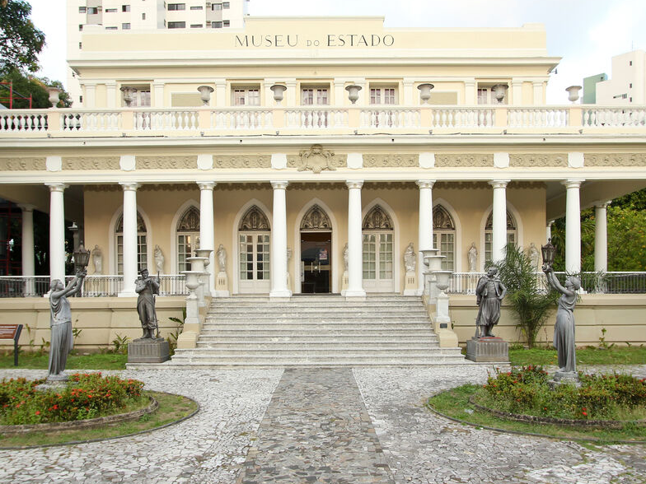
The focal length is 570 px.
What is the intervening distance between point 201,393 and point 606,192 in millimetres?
14950

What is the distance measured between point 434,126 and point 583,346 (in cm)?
749

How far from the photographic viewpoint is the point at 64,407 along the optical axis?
797cm

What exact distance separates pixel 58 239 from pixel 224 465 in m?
12.2

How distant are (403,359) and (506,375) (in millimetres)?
4438

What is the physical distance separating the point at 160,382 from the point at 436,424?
5787 mm

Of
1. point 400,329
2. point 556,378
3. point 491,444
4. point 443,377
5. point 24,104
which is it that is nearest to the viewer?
point 491,444

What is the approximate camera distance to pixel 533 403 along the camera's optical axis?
8248 mm

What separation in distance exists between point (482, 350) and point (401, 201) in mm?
6827

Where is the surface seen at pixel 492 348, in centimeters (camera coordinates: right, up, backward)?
(392, -247, -1339)

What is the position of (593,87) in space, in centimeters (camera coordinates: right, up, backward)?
(2536, 1450, -5340)

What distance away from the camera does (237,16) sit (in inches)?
2173

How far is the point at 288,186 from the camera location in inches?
724

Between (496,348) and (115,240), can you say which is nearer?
(496,348)

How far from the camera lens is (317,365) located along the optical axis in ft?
42.8

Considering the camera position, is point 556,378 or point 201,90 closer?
point 556,378

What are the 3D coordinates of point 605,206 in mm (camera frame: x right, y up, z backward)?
(9767, 1251, -19858)

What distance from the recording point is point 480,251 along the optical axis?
62.1ft

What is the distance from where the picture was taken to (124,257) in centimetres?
1632

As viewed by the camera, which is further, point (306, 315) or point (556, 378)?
point (306, 315)

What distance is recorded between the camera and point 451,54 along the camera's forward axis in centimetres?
2008

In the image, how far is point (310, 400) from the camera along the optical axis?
955 cm

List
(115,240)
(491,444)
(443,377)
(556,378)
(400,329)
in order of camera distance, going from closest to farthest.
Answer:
(491,444) < (556,378) < (443,377) < (400,329) < (115,240)
